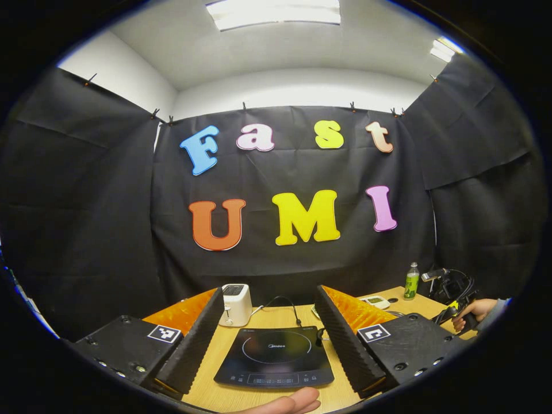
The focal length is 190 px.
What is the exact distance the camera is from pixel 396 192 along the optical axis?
0.891 metres

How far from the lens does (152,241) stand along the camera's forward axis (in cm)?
80.7

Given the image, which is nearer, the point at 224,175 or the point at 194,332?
the point at 194,332

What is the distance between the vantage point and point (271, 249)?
0.865 metres

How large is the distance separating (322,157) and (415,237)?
29.79 inches

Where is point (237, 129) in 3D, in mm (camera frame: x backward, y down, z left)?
(-992, -529, 226)

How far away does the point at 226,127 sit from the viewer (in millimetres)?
995

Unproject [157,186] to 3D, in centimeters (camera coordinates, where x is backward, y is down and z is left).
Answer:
(-88.6, -13.9, 67.1)

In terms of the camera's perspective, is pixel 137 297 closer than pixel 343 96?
Yes

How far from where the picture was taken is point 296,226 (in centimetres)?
88.9

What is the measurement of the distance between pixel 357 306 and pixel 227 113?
1.243 m

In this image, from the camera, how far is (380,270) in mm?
827

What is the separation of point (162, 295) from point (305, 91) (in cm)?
193.1

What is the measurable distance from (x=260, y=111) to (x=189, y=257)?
1062mm

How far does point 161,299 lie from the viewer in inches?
28.64

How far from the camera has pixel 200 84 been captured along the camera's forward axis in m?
1.470

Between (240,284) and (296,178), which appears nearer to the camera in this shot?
(240,284)
